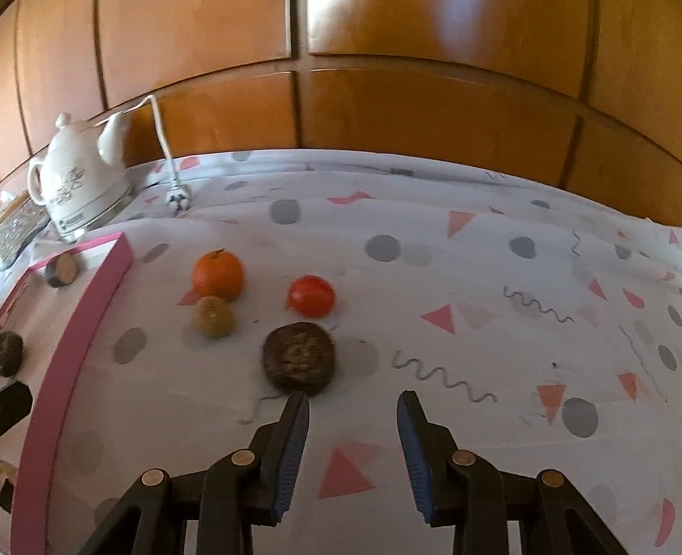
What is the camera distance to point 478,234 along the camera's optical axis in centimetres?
25.9

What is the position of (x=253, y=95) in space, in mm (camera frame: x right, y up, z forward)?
(-121, 256, 362)

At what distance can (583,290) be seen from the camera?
0.219 meters

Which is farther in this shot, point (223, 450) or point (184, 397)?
point (184, 397)

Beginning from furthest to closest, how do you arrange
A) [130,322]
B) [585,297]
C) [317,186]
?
[317,186] > [585,297] > [130,322]

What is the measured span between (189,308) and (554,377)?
0.256 m

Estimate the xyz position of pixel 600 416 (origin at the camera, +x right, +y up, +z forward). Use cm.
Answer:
(16.8, -8.3, 12.9)

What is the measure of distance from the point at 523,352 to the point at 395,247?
0.135 metres

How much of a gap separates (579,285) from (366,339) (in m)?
0.213

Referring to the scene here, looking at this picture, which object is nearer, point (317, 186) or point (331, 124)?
point (317, 186)

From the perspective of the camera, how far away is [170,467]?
116 millimetres

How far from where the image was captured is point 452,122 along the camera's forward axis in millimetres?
343

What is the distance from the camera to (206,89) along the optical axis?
357 mm

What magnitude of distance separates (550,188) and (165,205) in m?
0.517

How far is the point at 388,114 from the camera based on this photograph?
35.5 centimetres

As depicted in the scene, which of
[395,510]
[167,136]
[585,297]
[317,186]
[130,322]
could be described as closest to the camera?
[395,510]

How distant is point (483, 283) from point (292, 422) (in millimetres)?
193

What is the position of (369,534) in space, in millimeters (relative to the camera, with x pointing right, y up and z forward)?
(12, -109, 97)

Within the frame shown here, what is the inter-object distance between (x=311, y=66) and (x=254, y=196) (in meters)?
0.192

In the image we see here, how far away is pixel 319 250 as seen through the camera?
10.09 inches

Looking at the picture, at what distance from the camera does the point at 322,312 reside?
0.637ft

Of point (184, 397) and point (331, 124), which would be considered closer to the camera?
point (184, 397)

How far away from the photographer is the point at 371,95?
34.4 cm
